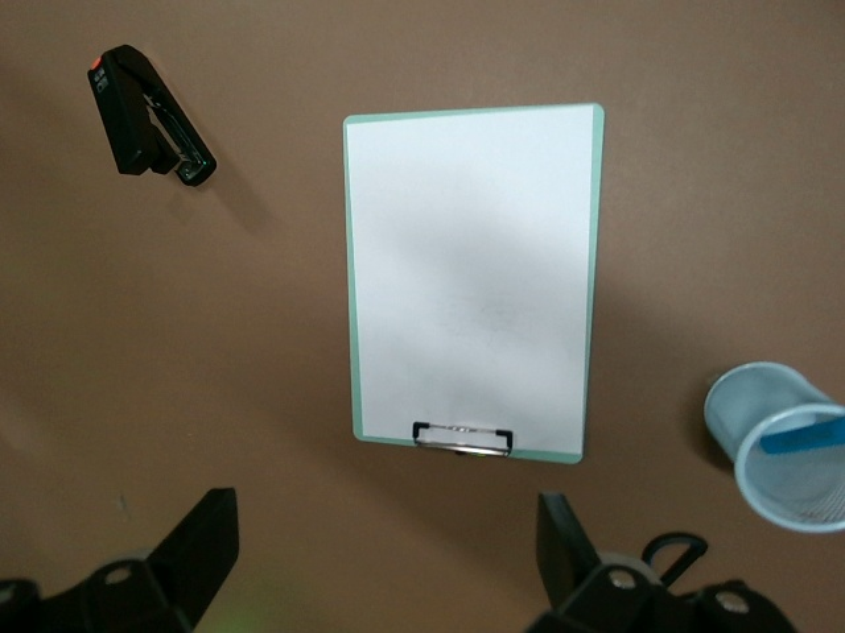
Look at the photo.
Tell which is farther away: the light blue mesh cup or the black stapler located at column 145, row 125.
The black stapler.
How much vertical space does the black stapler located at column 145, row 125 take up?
8.9 centimeters.
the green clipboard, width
22.1 centimeters.
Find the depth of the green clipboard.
44.8 centimeters.
